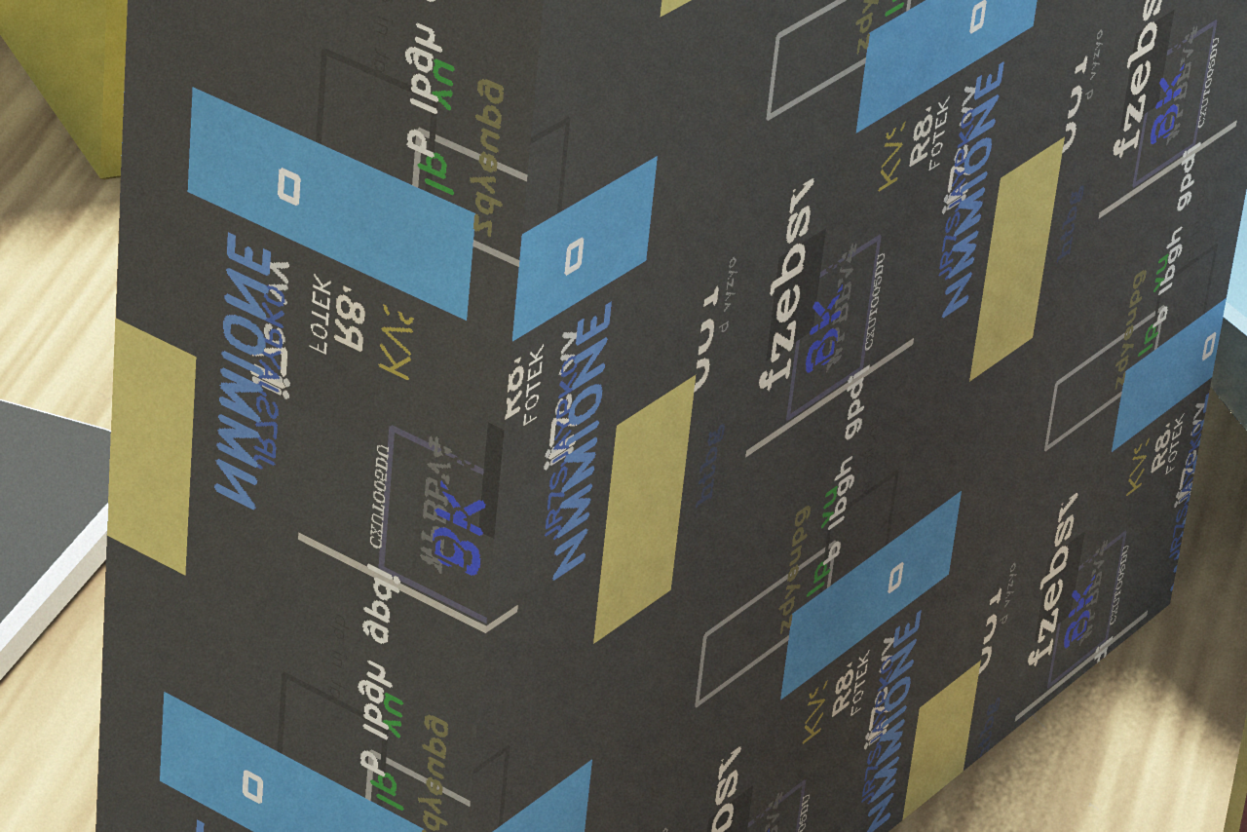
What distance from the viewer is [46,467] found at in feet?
2.209

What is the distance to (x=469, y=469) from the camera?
50.5 centimetres

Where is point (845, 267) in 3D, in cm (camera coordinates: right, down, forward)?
(2.7, -1.8, 55.3)

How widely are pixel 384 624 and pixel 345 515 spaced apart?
1.3 cm

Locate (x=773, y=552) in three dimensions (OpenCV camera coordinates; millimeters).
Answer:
(18, 17, 566)

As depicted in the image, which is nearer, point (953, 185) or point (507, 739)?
point (507, 739)

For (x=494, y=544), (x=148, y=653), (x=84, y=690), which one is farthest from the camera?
(x=84, y=690)

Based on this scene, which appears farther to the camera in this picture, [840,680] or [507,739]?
[840,680]

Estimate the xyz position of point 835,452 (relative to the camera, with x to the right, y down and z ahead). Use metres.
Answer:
(0.026, 0.005, 0.570)

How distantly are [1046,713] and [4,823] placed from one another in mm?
150

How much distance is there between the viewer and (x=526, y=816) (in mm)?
539

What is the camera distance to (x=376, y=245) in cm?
50.1

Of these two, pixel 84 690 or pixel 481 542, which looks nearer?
pixel 481 542

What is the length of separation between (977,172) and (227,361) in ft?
0.344

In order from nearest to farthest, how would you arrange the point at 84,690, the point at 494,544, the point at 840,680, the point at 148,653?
1. the point at 494,544
2. the point at 148,653
3. the point at 840,680
4. the point at 84,690

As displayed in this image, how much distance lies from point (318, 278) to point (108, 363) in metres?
0.212

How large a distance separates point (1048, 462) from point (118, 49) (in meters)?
0.199

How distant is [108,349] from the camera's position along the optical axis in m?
0.719

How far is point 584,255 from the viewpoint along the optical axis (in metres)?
0.500

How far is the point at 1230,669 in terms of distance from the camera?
67.1cm

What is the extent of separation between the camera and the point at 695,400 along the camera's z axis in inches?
21.02

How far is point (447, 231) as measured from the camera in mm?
493

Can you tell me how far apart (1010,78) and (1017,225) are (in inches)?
0.99
